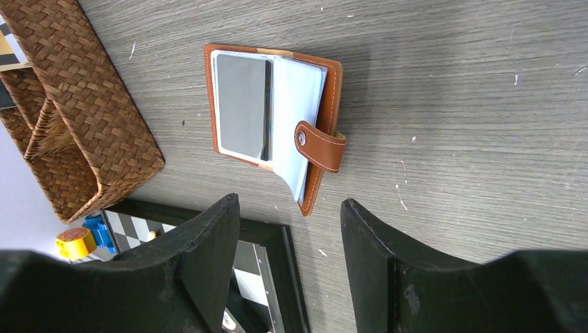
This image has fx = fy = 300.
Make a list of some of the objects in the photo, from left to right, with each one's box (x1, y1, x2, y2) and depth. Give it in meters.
1. brown woven basket: [0, 0, 164, 223], 0.310 m
2. yellow and blue toy: [56, 213, 116, 260], 0.466 m
3. brown leather wallet: [204, 44, 346, 216], 0.175 m

